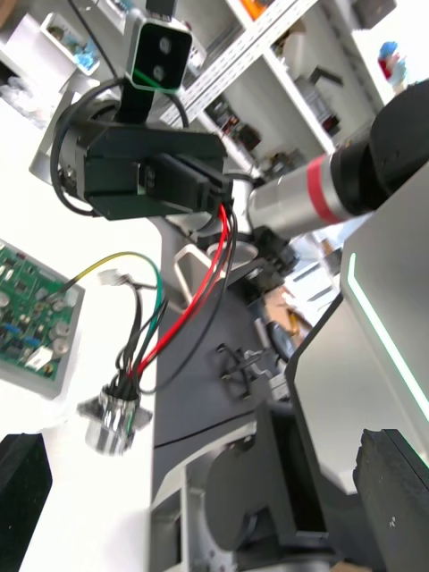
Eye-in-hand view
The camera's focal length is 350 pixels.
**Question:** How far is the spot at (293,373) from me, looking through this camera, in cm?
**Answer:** 33.7 centimeters

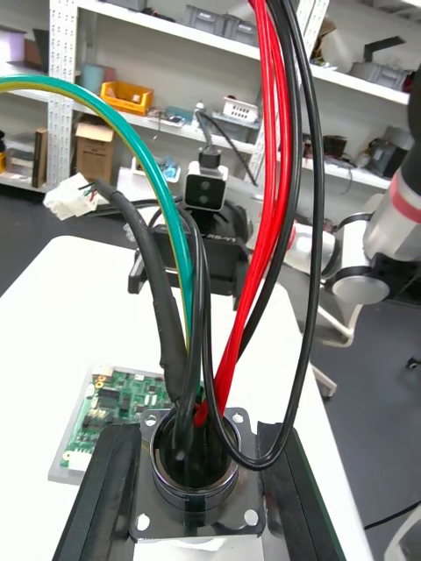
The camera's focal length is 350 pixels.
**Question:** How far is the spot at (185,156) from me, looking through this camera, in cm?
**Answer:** 267.2 centimeters

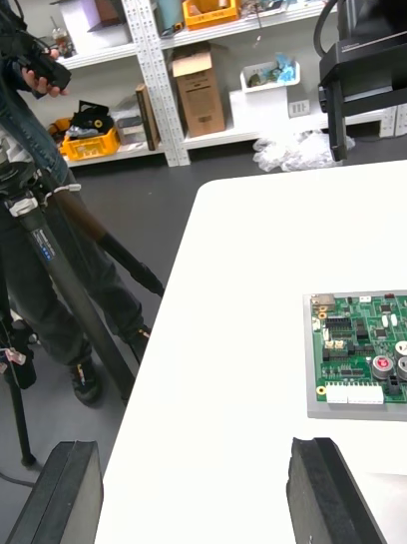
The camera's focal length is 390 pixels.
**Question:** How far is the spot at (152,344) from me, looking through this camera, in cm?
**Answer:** 68.3 centimeters

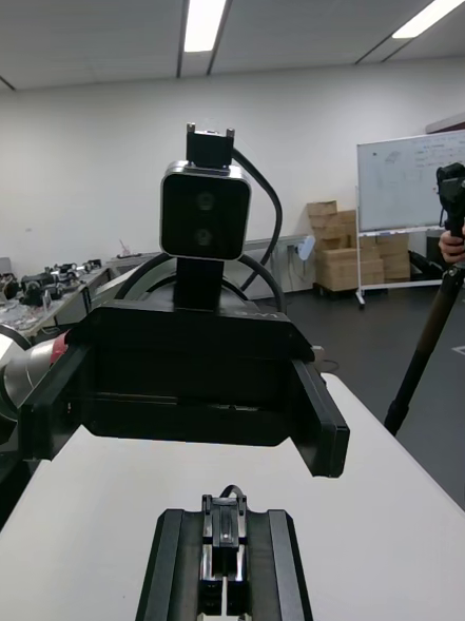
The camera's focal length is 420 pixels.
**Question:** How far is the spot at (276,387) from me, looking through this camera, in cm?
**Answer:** 19.9 centimeters

